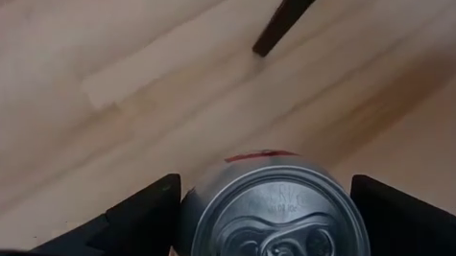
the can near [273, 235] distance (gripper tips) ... 24 mm
